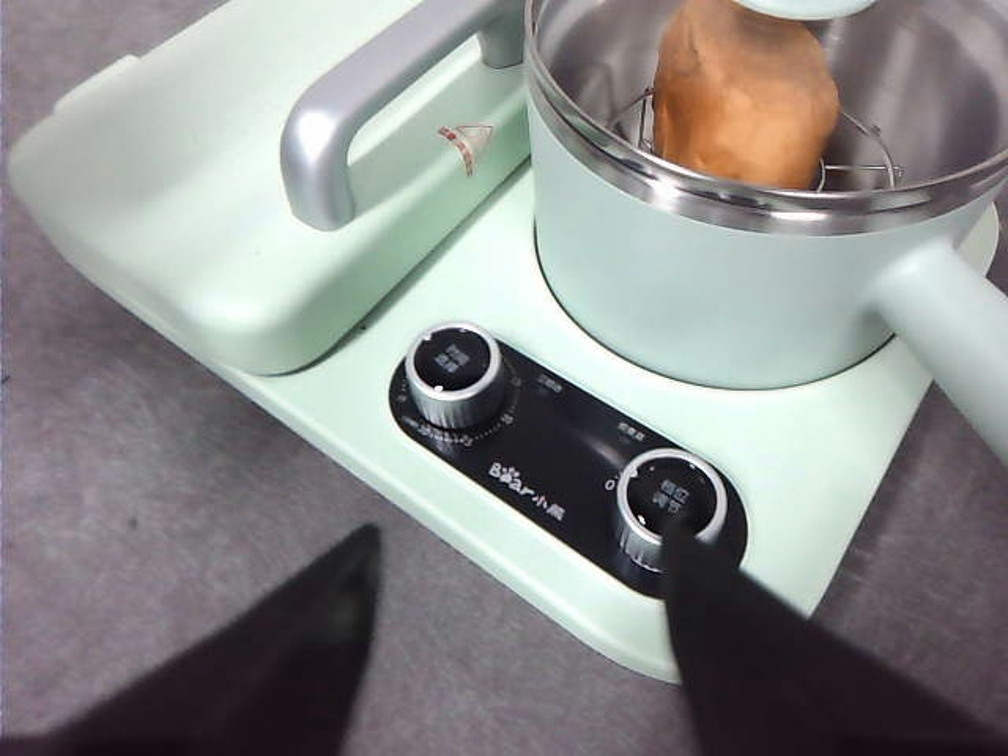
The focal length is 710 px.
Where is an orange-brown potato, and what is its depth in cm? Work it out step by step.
Pixel: (747, 101)
Edge pixels: (657, 74), (838, 112)
Span in the image = √((838 − 657)² + (112 − 74)²) = 185 px
Real span ≈ 6.1 cm
Distance = focal length × real span ÷ span in the image = 710 × 6.1 ÷ 185 = 23.4 cm
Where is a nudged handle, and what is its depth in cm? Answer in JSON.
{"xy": [369, 79], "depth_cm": 24.4}
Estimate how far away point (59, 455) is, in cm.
31.6
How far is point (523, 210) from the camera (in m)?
0.30
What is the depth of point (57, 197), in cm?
27.7
